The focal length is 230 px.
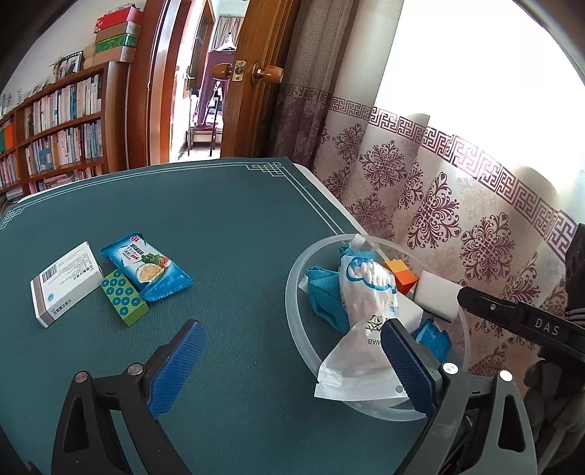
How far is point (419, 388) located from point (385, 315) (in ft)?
0.292

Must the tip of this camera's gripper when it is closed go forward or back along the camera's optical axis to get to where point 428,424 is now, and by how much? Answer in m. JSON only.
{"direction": "back", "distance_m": 0.087}

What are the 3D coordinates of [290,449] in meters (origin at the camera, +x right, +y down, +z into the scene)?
(-0.003, 0.146, 0.124)

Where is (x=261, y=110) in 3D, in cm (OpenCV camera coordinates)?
(-11.2, -50.1, 64.6)

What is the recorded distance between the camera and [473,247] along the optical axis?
0.320 m

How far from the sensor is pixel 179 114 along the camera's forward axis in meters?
2.026

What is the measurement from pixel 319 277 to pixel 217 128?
9.939ft

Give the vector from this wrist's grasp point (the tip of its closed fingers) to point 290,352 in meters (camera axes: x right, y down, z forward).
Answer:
(-0.004, 0.050, 0.058)

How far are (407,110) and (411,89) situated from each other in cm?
5.8

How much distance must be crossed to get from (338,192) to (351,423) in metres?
0.732

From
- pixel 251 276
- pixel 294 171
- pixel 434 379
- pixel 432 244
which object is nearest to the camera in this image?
pixel 434 379

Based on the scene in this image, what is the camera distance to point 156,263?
19.6 cm

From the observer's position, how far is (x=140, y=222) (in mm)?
259

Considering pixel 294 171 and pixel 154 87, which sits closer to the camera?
pixel 294 171

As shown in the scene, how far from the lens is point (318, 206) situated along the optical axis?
382mm

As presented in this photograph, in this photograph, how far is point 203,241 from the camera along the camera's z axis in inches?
10.37

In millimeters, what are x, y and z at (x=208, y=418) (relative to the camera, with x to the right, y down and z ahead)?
(-65, 122, 130)

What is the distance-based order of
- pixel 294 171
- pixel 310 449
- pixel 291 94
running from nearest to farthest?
pixel 310 449 < pixel 294 171 < pixel 291 94

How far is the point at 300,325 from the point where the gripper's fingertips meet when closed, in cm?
4.6

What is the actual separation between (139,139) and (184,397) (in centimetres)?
135.6

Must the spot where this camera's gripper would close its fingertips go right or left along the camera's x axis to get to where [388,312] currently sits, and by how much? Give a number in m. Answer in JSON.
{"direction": "right", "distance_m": 0.071}

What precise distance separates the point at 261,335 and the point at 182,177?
0.328 meters

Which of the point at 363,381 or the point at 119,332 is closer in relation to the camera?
the point at 363,381

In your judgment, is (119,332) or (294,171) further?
(294,171)

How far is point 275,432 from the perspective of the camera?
134mm

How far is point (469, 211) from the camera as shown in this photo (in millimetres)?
276

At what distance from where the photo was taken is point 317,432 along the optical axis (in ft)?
0.454
